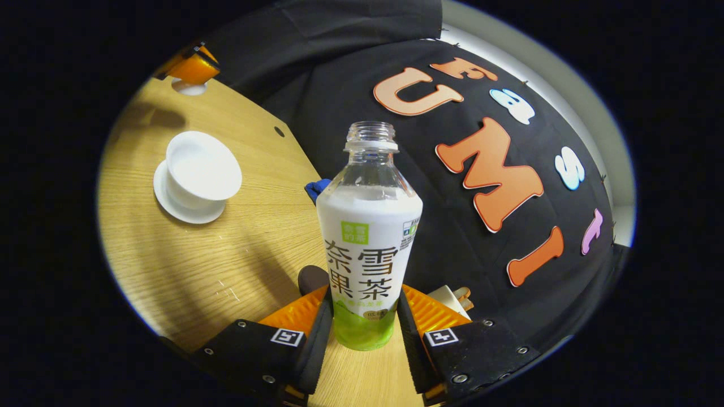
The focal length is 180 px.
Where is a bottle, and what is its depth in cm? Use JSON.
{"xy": [368, 201], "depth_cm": 8.2}
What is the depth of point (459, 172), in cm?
51.4
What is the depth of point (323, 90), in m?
0.645
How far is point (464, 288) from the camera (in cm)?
45.5
